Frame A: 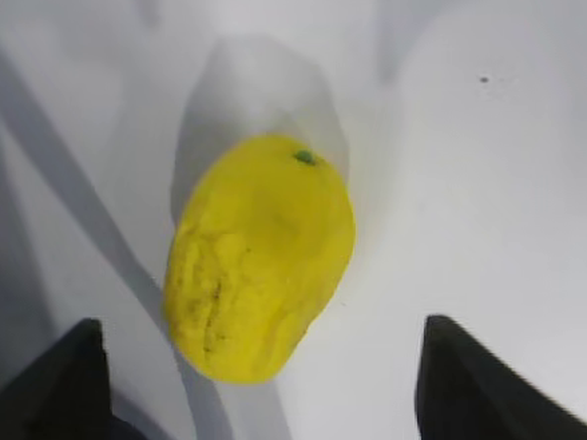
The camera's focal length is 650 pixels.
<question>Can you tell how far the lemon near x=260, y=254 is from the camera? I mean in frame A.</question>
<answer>16cm.</answer>
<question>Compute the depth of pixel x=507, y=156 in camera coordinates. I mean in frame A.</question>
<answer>18cm.</answer>
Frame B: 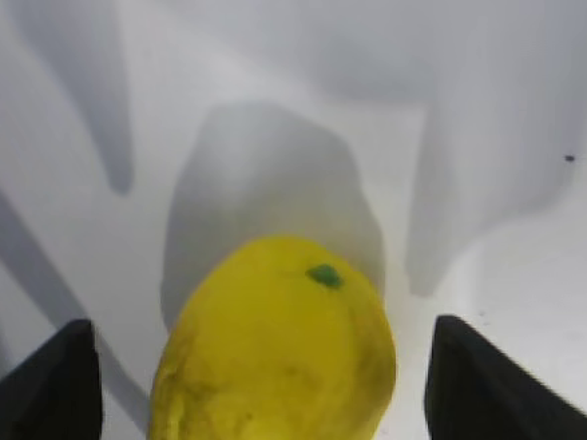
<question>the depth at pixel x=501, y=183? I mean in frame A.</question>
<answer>18cm.</answer>
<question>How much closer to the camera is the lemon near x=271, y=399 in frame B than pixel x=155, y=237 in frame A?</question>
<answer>10cm.</answer>
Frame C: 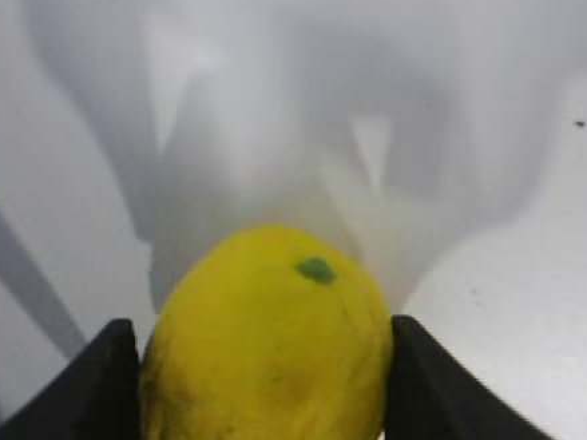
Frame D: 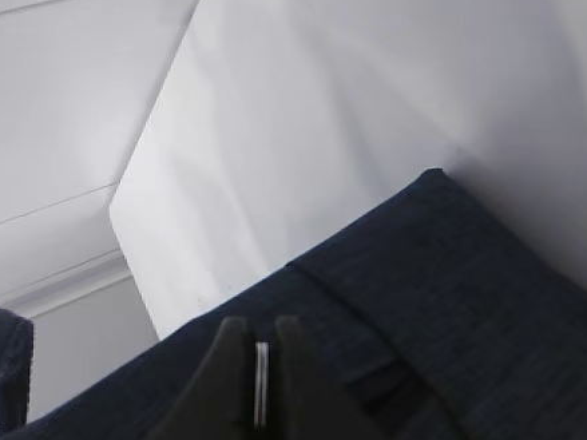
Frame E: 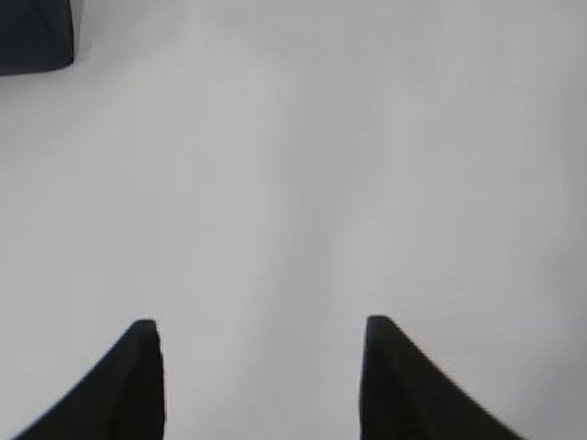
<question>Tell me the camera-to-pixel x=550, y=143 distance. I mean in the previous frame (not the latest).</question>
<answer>19cm.</answer>
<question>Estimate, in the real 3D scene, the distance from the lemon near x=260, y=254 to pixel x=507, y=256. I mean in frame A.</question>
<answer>8cm.</answer>
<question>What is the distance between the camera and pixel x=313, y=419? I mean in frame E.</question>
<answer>48cm.</answer>
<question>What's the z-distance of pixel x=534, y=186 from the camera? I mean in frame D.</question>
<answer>21cm.</answer>
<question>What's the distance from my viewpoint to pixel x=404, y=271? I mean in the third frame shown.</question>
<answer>13cm.</answer>
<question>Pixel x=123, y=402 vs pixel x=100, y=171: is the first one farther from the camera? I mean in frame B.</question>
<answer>Yes.</answer>
